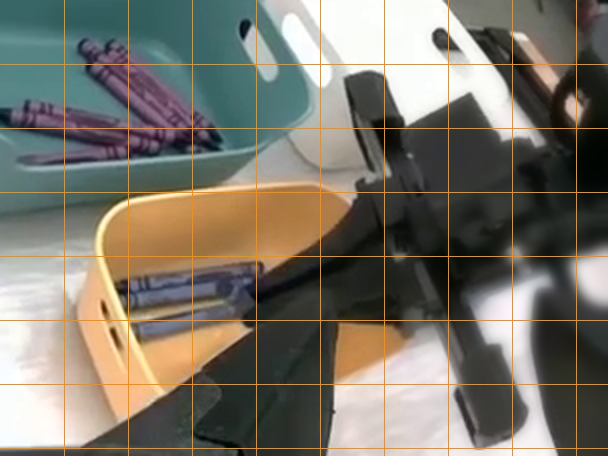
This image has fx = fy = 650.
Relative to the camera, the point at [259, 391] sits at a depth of 7.2 centimeters.
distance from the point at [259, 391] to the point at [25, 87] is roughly 34.5 centimeters
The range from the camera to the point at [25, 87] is 36.9 centimeters.
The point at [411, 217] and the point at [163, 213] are 11.4 centimeters apart.
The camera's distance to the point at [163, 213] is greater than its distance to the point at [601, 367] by 23.1 centimeters.
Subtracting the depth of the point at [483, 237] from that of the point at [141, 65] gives 16.9 centimeters.
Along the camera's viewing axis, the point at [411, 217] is 28.5 centimeters out.
